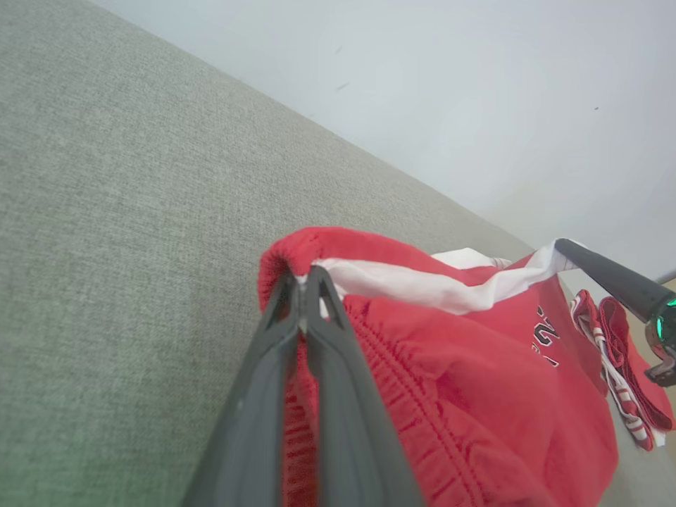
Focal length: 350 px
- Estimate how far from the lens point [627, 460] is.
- ~332 mm
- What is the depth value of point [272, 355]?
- ~73 mm
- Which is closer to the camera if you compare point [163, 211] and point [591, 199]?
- point [163, 211]
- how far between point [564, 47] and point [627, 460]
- ~530 mm
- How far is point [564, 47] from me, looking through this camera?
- ~524 mm
